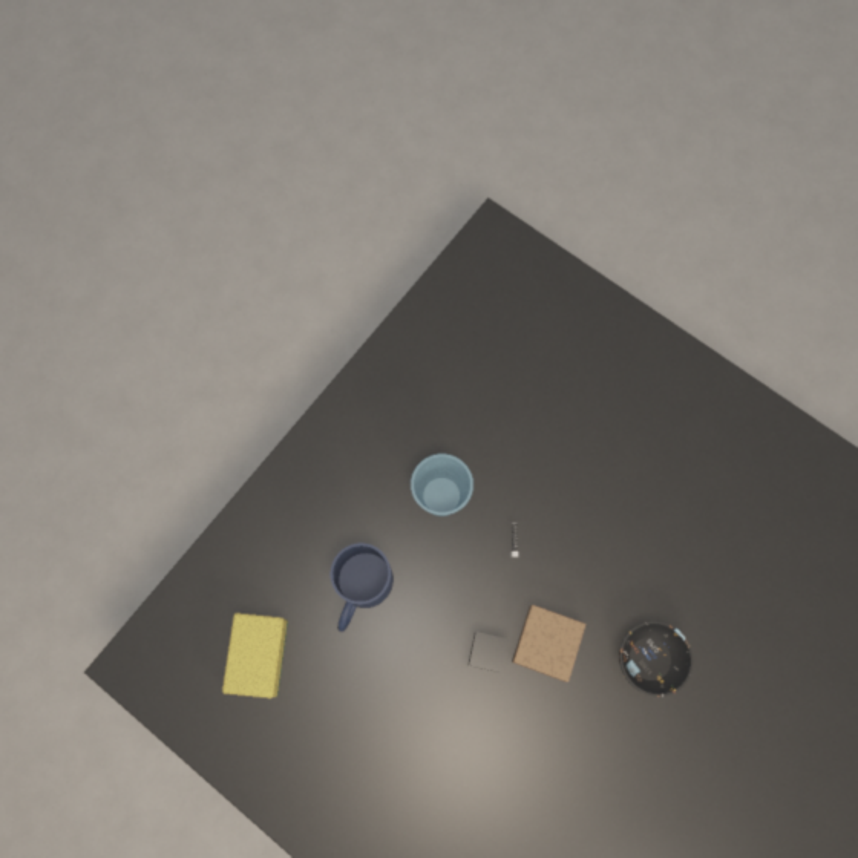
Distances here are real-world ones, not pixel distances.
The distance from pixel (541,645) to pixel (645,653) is 14 centimeters.
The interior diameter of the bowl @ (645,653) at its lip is 9 centimeters.
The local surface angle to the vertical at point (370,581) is 90°.
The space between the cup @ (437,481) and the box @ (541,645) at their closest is 15 centimeters.
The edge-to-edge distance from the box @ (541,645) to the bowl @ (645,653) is 5 centimeters.
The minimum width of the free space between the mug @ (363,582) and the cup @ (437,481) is 7 centimeters.
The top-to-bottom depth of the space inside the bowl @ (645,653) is 3 centimeters.
